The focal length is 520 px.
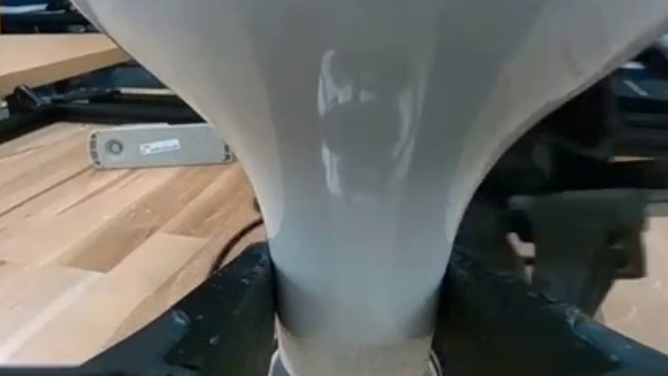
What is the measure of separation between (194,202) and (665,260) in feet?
0.950

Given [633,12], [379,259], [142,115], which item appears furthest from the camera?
[142,115]

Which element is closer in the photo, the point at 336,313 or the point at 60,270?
the point at 336,313

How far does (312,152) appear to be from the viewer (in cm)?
7.1

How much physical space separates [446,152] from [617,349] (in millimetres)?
32

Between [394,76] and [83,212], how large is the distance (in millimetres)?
352

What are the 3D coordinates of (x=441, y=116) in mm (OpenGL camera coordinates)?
(13, 9, -67)

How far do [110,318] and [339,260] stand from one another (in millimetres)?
209

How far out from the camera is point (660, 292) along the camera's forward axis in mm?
265

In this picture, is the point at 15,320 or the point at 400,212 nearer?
the point at 400,212

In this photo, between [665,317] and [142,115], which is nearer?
[665,317]

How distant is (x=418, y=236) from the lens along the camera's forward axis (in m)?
0.081

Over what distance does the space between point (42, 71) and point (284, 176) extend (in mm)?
700

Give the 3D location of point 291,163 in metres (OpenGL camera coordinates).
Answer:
(-0.006, 0.003, -0.073)

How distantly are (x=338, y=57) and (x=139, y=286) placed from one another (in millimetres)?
249

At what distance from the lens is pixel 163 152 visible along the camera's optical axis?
43.4cm

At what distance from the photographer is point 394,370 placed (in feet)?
0.321

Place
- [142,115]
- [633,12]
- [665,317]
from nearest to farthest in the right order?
[633,12] → [665,317] → [142,115]

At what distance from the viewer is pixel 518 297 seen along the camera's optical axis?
81 mm

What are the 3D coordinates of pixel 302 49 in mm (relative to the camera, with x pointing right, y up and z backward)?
(-4, 16, -60)

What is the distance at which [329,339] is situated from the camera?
3.66 inches

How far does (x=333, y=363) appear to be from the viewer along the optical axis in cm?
9.6

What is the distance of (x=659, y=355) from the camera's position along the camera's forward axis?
6.6cm
